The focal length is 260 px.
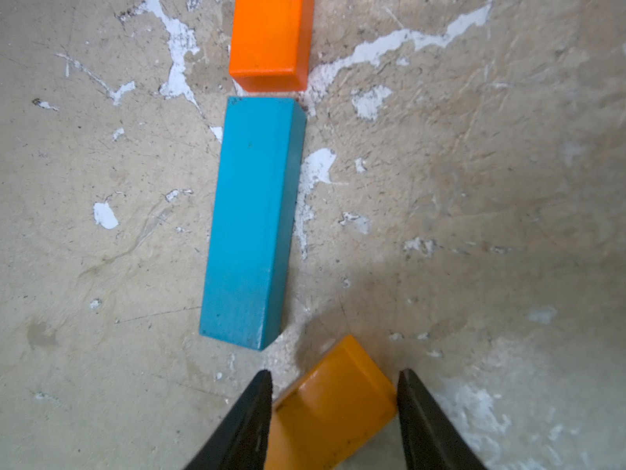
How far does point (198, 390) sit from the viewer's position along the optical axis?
127 millimetres

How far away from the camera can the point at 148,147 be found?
13.8 cm

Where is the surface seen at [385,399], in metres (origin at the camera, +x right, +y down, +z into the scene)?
(0.025, 0.052, 0.089)

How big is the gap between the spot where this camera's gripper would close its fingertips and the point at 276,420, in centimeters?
2.4

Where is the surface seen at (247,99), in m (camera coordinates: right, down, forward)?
(-0.025, -0.049, 0.105)

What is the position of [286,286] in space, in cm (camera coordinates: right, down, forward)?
(-1.1, 2.1, 11.5)

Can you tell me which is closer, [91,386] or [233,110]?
[233,110]

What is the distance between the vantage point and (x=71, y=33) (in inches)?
6.08

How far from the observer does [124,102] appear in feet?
0.469

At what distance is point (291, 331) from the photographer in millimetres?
114

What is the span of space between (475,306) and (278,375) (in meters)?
0.084

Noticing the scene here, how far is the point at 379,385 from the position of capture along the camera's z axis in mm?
90

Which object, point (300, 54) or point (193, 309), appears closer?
point (300, 54)

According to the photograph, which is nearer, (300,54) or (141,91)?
(300,54)

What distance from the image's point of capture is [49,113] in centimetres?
15.8

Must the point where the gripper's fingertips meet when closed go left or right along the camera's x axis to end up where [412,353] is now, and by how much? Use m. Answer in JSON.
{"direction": "right", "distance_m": 0.031}

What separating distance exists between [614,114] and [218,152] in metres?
0.153

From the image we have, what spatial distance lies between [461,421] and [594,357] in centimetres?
4.9

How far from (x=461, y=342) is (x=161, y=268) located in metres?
0.136

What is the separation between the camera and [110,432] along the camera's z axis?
142 millimetres

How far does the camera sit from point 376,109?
0.105m

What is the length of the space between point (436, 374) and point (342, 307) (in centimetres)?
4.2

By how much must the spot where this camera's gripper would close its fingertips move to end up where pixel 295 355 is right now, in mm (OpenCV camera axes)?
(-15, -3, 19)

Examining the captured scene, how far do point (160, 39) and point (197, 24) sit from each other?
0.072ft

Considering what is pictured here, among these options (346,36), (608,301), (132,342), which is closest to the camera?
(608,301)

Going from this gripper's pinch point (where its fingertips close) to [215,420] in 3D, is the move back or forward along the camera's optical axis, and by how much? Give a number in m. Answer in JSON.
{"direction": "forward", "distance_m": 0.029}

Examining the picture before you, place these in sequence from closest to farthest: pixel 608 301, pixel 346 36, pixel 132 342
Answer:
1. pixel 608 301
2. pixel 346 36
3. pixel 132 342
